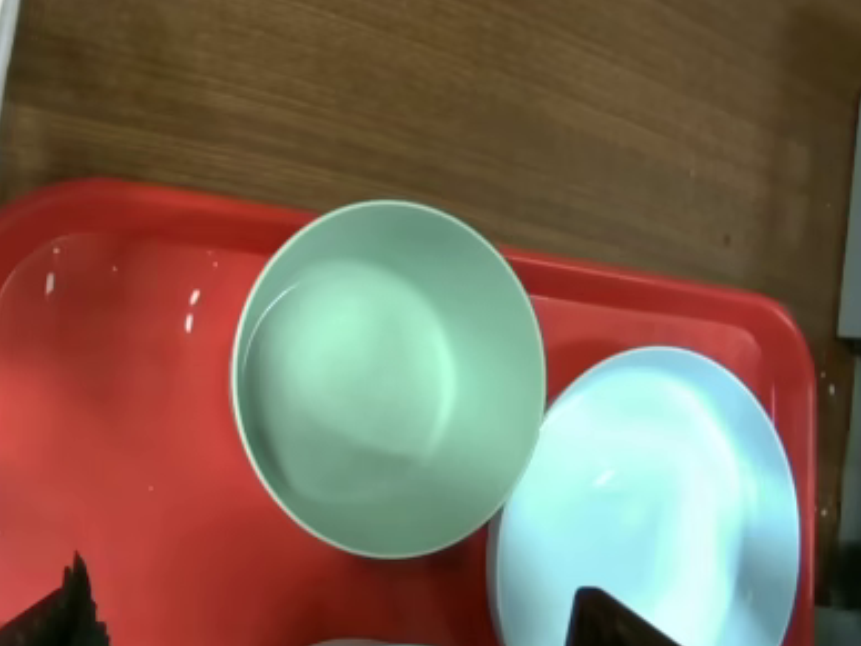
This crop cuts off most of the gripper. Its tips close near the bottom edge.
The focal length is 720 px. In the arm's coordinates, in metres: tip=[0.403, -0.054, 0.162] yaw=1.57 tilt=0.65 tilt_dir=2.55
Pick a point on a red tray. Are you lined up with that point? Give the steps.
Red tray: pixel (92, 467)
Spot straight below the gripper: (143, 496)
Gap right in the image: about -0.018 m
Gap up in the image: about 0.011 m
Image right, in the arm's axes = (cos(yaw), sin(yaw)) = (cos(1.57), sin(1.57)) = (0.001, 1.000)
Image up, in the arm's axes = (-sin(yaw), cos(yaw)) = (-1.000, 0.001)
Move = gap right * image right + gap up * image up = -0.018 * (0.001, 1.000) + 0.011 * (-1.000, 0.001) = (-0.011, -0.018) m
Target = tip + move = (0.403, -0.054) + (-0.011, -0.018) = (0.392, -0.072) m
Distance to move = sqrt((-0.011)^2 + (-0.018)^2) = 0.021 m
Lined up (within 0.02 m)? 0.021 >= 0.02, so no
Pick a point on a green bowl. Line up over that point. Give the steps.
Green bowl: pixel (387, 358)
Spot straight below the gripper: (143, 496)
Gap right in the image: about 0.094 m
Gap up in the image: about 0.053 m
Image right, in the arm's axes = (cos(yaw), sin(yaw)) = (cos(1.57), sin(1.57)) = (0.001, 1.000)
Image up, in the arm's axes = (-sin(yaw), cos(yaw)) = (-1.000, 0.001)
Move = gap right * image right + gap up * image up = 0.094 * (0.001, 1.000) + 0.053 * (-1.000, 0.001) = (-0.053, 0.094) m
Target = tip + move = (0.403, -0.054) + (-0.053, 0.094) = (0.350, 0.040) m
Distance to move = sqrt((-0.053)^2 + 0.094^2) = 0.108 m
Lined up before moving (within 0.02 m)? 0.108 >= 0.02, so no
